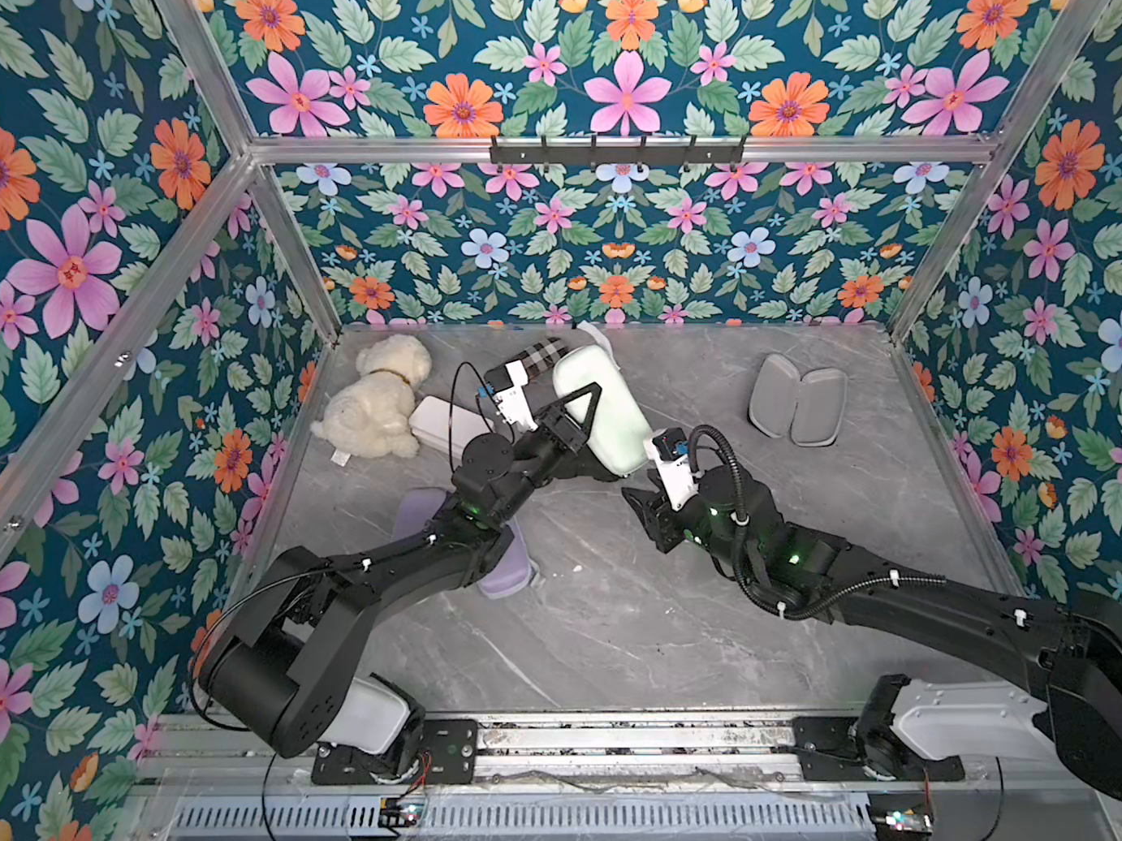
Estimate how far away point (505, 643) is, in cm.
84.7
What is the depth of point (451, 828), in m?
0.706
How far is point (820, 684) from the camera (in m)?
0.805
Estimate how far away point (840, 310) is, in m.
1.244
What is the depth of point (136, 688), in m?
0.745
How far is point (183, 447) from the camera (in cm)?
84.1
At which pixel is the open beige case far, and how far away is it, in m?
(808, 407), 1.098 m
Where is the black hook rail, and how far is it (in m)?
(594, 154), 0.948 m
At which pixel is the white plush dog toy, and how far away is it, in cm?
(367, 414), 98.1 cm
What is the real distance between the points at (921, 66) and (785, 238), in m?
0.331
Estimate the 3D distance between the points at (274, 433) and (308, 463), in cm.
9.8
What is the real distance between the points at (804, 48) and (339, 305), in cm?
95.9
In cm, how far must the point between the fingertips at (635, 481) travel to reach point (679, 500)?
10.4
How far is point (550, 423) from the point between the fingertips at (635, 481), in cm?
16.7
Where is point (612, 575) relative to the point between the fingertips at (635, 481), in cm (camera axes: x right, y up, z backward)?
-2.6, -16.0, -10.8
